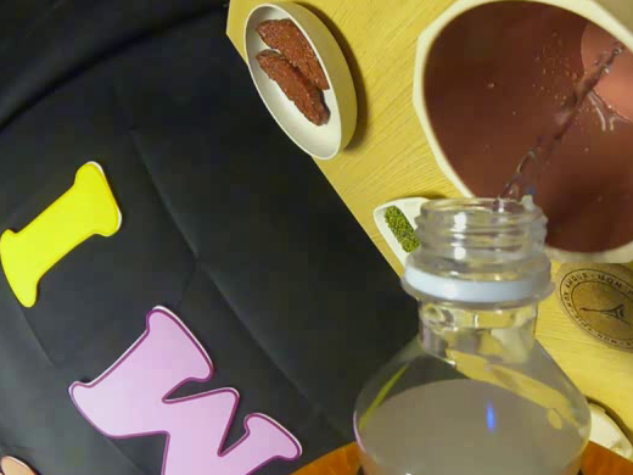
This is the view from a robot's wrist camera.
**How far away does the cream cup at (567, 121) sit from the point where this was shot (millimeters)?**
about 135 millimeters

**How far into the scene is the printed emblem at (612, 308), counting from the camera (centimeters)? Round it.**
about 21 centimeters

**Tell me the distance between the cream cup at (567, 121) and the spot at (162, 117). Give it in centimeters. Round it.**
about 74 centimeters

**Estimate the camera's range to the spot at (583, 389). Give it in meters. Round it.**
about 0.31 meters

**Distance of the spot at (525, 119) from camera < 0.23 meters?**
yes

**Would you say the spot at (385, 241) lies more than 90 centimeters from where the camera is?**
no

